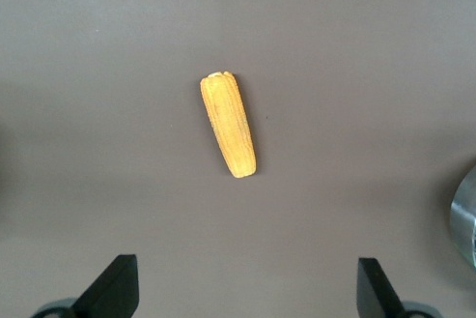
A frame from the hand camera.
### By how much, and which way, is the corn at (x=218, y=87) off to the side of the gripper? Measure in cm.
Should be 6.4 centimetres left.

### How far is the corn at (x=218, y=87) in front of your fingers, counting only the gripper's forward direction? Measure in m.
I'd say 0.363 metres.

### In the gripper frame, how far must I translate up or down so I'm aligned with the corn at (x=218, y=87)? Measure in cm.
It's 7.7 centimetres up.

